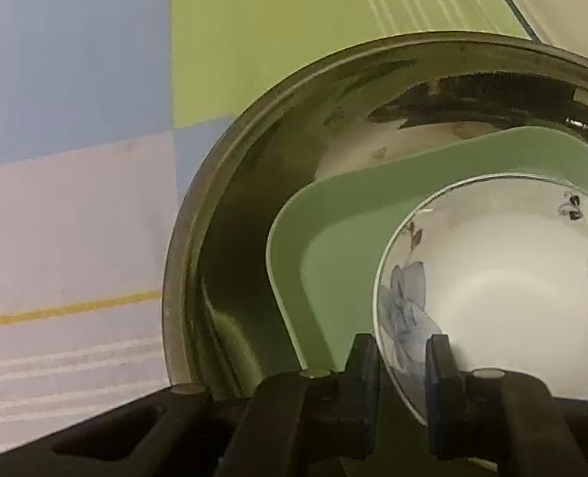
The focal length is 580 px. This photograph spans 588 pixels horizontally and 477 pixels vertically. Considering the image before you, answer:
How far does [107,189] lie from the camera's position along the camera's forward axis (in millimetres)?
215

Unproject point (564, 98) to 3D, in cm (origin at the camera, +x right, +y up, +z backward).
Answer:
(10.4, 5.5, -20.4)

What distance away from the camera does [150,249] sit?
202 millimetres

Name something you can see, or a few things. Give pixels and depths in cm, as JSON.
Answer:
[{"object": "green plate", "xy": [545, 157], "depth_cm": 20.5}, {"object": "flowered bowl", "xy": [498, 281], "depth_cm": 17.9}, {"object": "steel basin", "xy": [280, 149], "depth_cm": 18.9}]

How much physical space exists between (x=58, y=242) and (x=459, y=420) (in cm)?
16.2

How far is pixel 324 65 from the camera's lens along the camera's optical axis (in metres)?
0.198

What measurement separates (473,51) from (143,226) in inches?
5.49

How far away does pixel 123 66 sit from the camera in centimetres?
24.9

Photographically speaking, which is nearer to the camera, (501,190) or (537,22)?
(501,190)

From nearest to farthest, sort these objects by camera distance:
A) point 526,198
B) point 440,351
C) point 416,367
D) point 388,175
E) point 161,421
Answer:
point 161,421
point 440,351
point 416,367
point 526,198
point 388,175

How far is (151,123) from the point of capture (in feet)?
0.758

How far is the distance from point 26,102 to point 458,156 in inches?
7.45

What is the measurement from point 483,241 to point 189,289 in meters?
0.095

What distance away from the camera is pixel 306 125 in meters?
0.193

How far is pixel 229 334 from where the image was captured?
161 mm

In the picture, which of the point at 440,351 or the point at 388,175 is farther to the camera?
the point at 388,175

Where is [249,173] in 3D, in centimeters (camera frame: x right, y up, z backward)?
(-1.4, 2.0, -18.2)

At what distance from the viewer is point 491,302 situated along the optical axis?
6.98 inches
